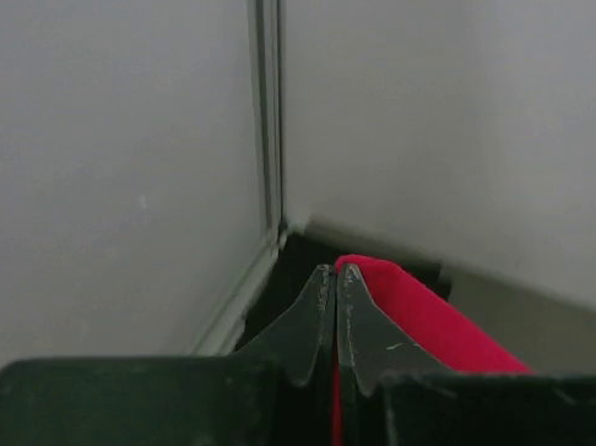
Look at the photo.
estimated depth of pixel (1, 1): 27 cm
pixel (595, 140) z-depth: 46 cm
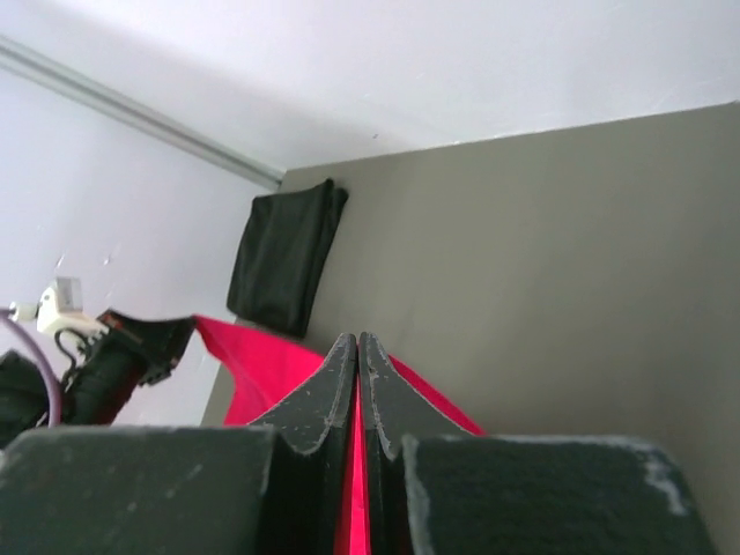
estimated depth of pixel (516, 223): 36 cm
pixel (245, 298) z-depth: 65 cm
